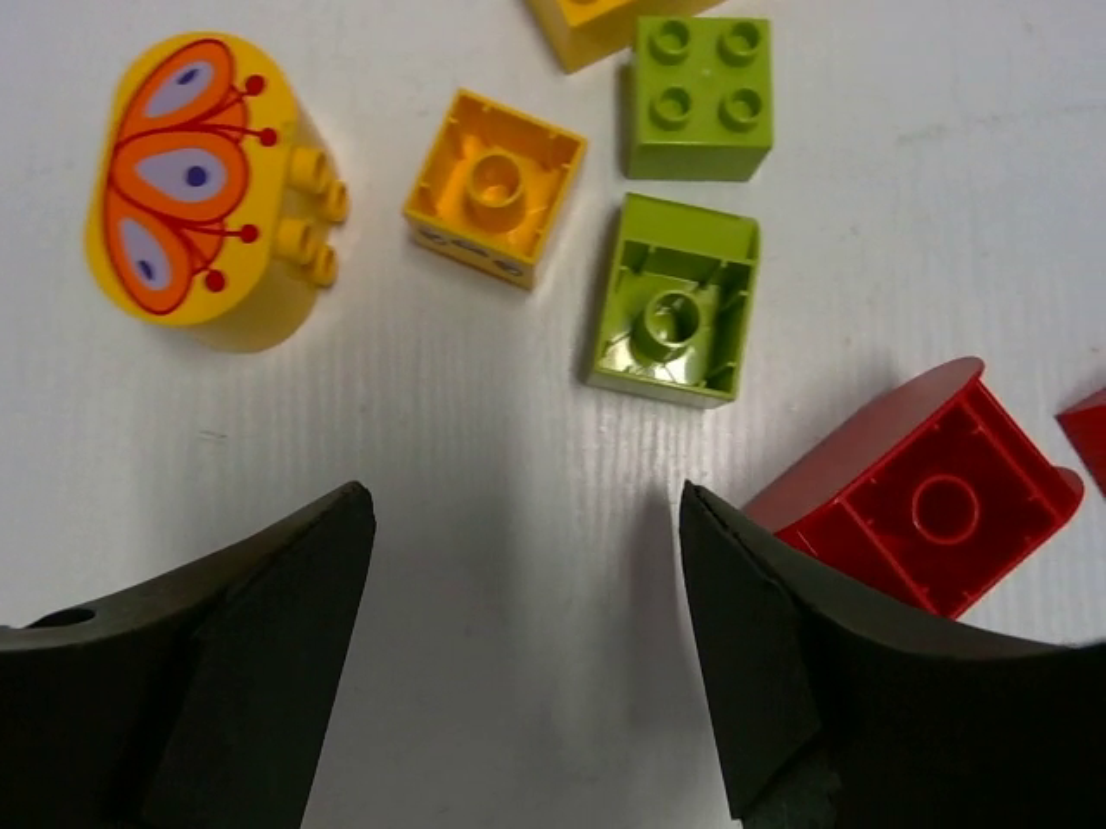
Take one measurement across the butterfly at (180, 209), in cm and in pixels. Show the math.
Physical size ≈ 6.0 cm
Edges: (160, 315), (214, 39)
Size in pixels = sqrt((214 - 160)^2 + (315 - 39)^2) = 281 px
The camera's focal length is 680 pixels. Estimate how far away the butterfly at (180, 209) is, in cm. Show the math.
Depth = focal length * physical size / size in pixels = 680 * 6.0 / 281 = 14.5 cm
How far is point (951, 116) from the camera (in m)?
0.175
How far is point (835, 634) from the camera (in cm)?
7.2
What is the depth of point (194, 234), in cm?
13.7
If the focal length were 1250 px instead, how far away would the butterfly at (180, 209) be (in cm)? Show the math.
Depth = focal length * physical size / size in pixels = 1250 * 6.0 / 281 = 26.7 cm
